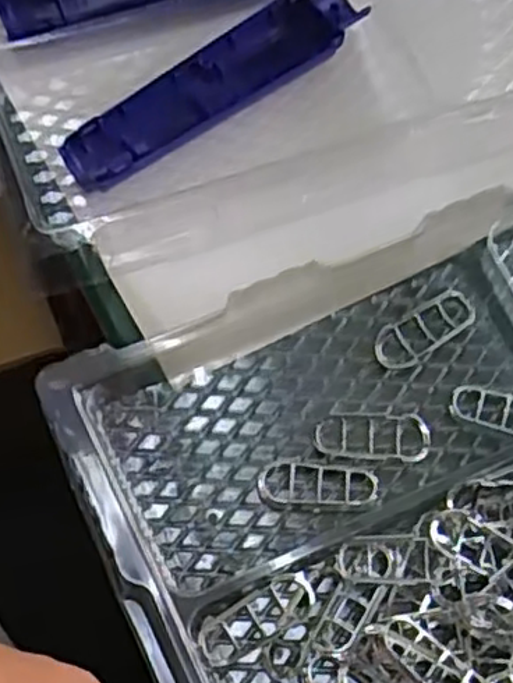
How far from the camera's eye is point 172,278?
16.81 inches

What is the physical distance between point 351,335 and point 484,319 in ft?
0.22

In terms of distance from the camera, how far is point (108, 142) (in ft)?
1.41

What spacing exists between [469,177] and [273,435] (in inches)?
6.96

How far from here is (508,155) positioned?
44.7cm

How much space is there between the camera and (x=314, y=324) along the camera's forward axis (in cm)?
40.5

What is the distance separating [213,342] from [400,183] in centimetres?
13.5

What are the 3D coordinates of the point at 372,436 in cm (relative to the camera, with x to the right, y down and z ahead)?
(5.4, 4.5, 38.3)

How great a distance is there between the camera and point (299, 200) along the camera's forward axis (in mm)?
430

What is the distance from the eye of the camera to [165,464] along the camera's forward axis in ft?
1.23

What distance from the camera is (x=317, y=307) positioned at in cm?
40.2

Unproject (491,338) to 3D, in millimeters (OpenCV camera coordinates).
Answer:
(114, -1, 405)

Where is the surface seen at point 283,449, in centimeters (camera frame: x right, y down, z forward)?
(1.3, 5.0, 37.9)

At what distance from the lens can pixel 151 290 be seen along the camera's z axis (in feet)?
1.40

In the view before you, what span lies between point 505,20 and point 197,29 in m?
0.16

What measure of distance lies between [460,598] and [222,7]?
0.33 meters

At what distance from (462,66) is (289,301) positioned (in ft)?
0.54

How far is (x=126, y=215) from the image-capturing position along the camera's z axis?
41.0cm
